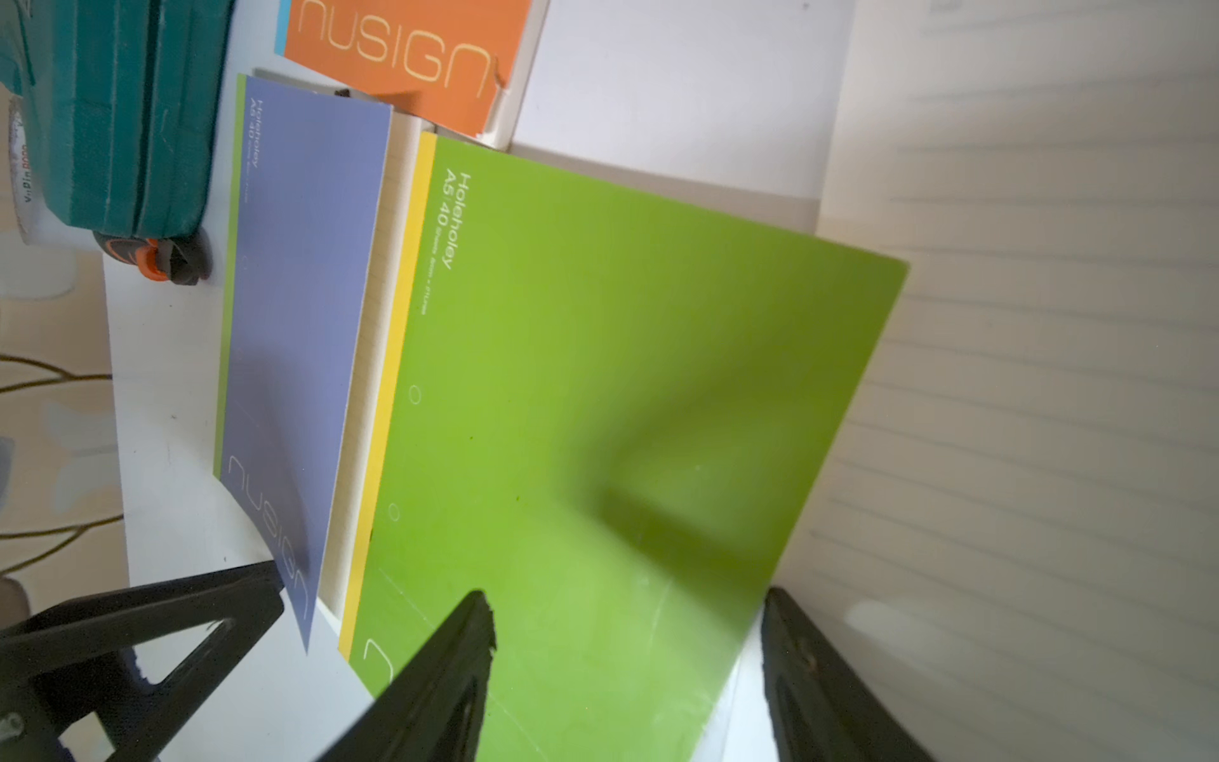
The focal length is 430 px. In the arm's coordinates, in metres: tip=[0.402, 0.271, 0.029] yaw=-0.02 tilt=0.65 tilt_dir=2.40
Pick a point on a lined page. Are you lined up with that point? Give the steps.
Lined page: pixel (1000, 562)
Where the gripper would land if lowered vertically: (651, 581)
Error right in the picture ~ 0.070 m
Error up in the picture ~ 0.020 m
Picture right, in the arm's axes = (cos(yaw), sin(yaw)) = (cos(-0.02), sin(-0.02)) = (1.000, -0.020)
Picture up, in the arm's axes = (-sin(yaw), cos(yaw)) = (0.020, 1.000)
Move = error right * picture right + error up * picture up = 0.070 * (1.000, -0.020) + 0.020 * (0.020, 1.000) = (0.070, 0.019) m
Goal = tip + move = (0.402, 0.271) + (0.070, 0.019) = (0.472, 0.290) m
Distance to move = sqrt(0.070**2 + 0.019**2) = 0.073 m
Lined up (within 0.02 m)? 0.073 >= 0.02, so no
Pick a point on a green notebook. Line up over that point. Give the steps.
Green notebook: pixel (637, 342)
Where the gripper would land if lowered vertically: (651, 581)
Error right in the picture ~ -0.003 m
Error up in the picture ~ 0.058 m
Picture right, in the arm's axes = (cos(yaw), sin(yaw)) = (cos(-0.02), sin(-0.02)) = (1.000, -0.020)
Picture up, in the arm's axes = (-sin(yaw), cos(yaw)) = (0.020, 1.000)
Move = error right * picture right + error up * picture up = -0.003 * (1.000, -0.020) + 0.058 * (0.020, 1.000) = (-0.002, 0.058) m
Goal = tip + move = (0.402, 0.271) + (-0.002, 0.058) = (0.400, 0.329) m
Distance to move = sqrt((-0.002)**2 + 0.058**2) = 0.058 m
Already lined up (within 0.02 m)? 0.058 >= 0.02, so no
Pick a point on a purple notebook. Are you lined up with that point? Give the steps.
Purple notebook: pixel (310, 141)
Where the gripper would land if lowered vertically: (651, 581)
Error right in the picture ~ -0.151 m
Error up in the picture ~ 0.135 m
Picture right, in the arm's axes = (cos(yaw), sin(yaw)) = (cos(-0.02), sin(-0.02)) = (1.000, -0.020)
Picture up, in the arm's axes = (-sin(yaw), cos(yaw)) = (0.020, 1.000)
Move = error right * picture right + error up * picture up = -0.151 * (1.000, -0.020) + 0.135 * (0.020, 1.000) = (-0.148, 0.138) m
Goal = tip + move = (0.402, 0.271) + (-0.148, 0.138) = (0.254, 0.409) m
Distance to move = sqrt((-0.148)**2 + 0.138**2) = 0.202 m
Lined up (within 0.02 m)? 0.202 >= 0.02, so no
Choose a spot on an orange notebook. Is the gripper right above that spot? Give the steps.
Orange notebook: pixel (442, 56)
Where the gripper would land if lowered vertically: (651, 581)
Error right in the picture ~ -0.069 m
Error up in the picture ~ 0.141 m
Picture right, in the arm's axes = (cos(yaw), sin(yaw)) = (cos(-0.02), sin(-0.02)) = (1.000, -0.020)
Picture up, in the arm's axes = (-sin(yaw), cos(yaw)) = (0.020, 1.000)
Move = error right * picture right + error up * picture up = -0.069 * (1.000, -0.020) + 0.141 * (0.020, 1.000) = (-0.066, 0.142) m
Goal = tip + move = (0.402, 0.271) + (-0.066, 0.142) = (0.336, 0.413) m
Distance to move = sqrt((-0.066)**2 + 0.142**2) = 0.157 m
Lined up (within 0.02 m)? 0.157 >= 0.02, so no
